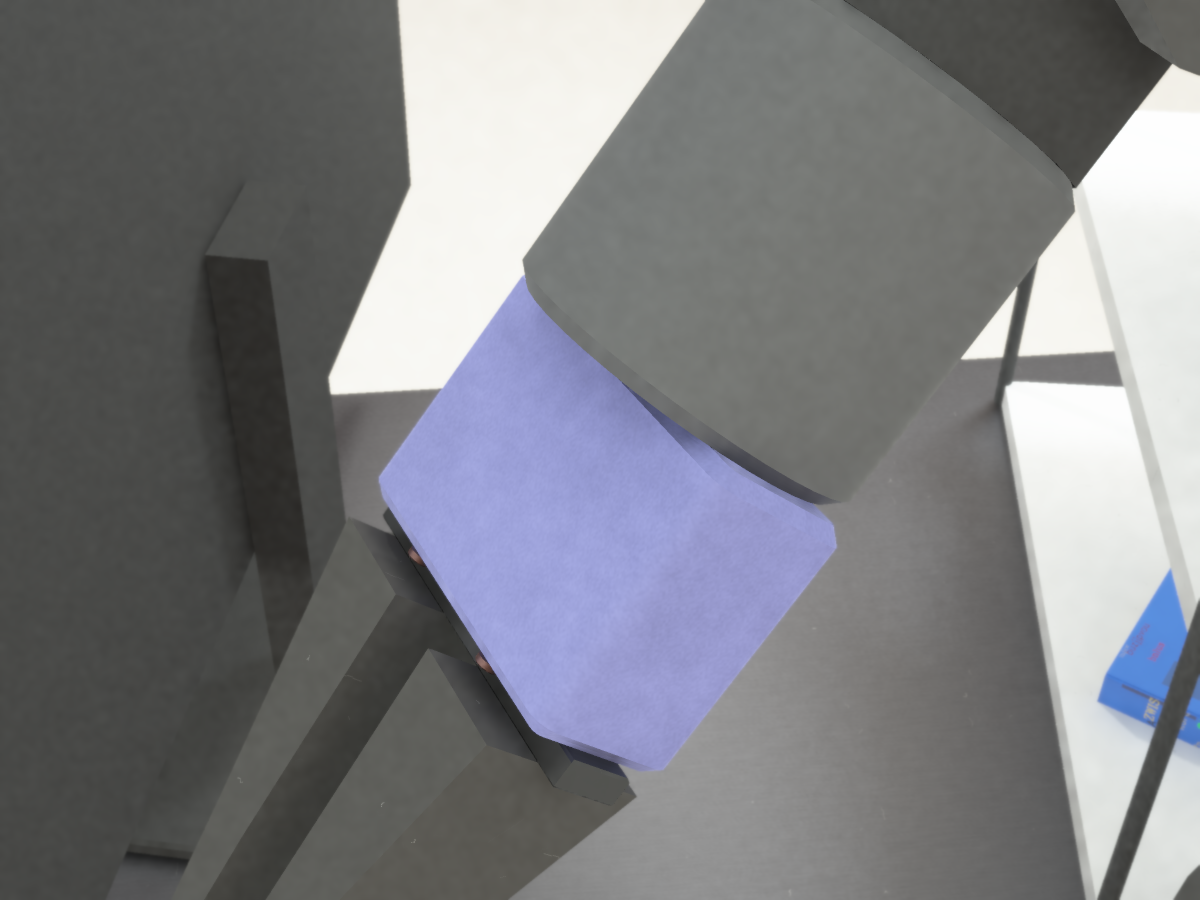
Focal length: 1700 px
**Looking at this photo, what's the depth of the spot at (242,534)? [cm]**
74.5 cm

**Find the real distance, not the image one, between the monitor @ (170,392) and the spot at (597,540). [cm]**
39.5 cm

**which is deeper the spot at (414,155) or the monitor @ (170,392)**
The spot at (414,155)

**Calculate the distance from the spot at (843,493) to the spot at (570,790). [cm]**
6.8 cm

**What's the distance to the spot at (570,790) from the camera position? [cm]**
28.3 cm

